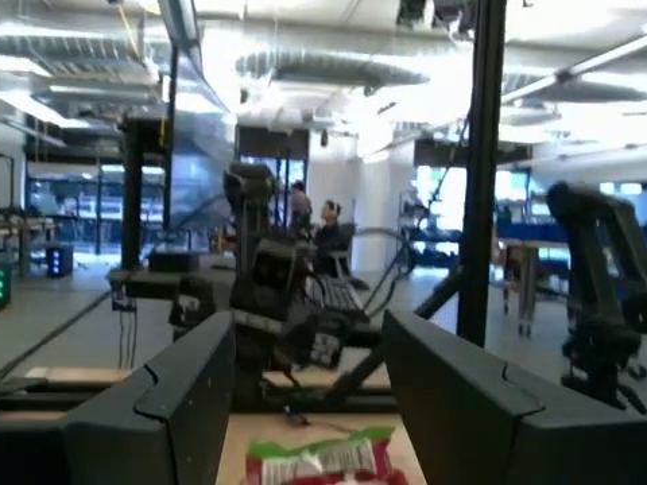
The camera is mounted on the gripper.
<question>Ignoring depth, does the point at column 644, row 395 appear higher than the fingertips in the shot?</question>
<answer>No.</answer>
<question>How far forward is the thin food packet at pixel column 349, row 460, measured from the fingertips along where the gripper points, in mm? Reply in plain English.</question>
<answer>Roughly 149 mm ahead of the tips.</answer>
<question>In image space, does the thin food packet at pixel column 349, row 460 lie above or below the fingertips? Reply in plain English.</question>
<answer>In the picture, the thin food packet at pixel column 349, row 460 is below the fingertips.</answer>
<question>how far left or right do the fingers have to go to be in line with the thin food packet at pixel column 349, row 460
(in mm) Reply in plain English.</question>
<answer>Should be 51 mm to the right.</answer>
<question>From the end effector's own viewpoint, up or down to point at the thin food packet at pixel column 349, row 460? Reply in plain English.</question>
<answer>Looks like down.</answer>
